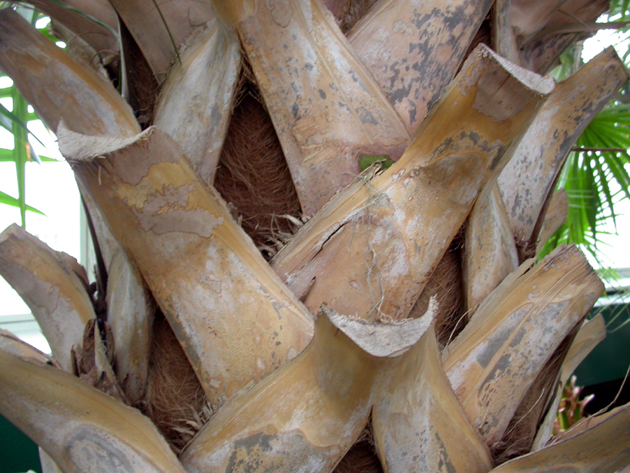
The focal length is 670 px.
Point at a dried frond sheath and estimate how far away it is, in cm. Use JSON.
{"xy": [192, 259], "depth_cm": 46.4}
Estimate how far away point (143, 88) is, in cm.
57.9
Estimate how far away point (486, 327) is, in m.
0.50
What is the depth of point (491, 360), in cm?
49.1
